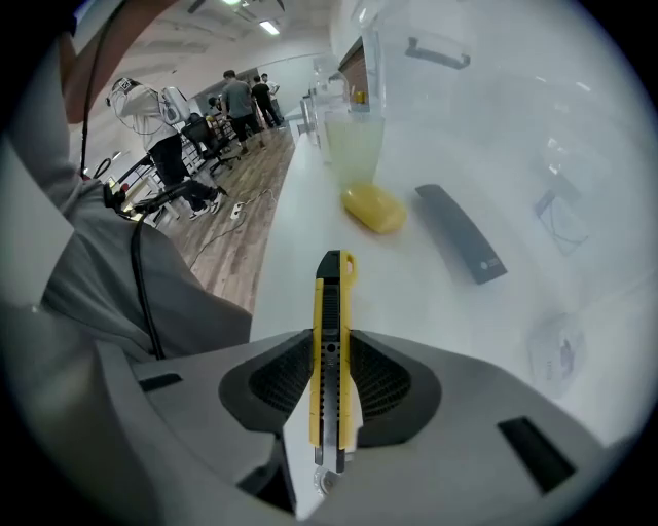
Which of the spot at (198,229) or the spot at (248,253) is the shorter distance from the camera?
the spot at (248,253)
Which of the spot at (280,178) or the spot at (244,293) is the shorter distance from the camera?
the spot at (244,293)
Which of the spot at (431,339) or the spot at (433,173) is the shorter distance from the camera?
the spot at (431,339)
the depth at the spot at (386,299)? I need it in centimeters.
15.7 centimetres
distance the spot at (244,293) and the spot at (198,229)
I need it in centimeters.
115.7 centimetres
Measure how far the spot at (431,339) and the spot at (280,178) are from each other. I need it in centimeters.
205.2 centimetres
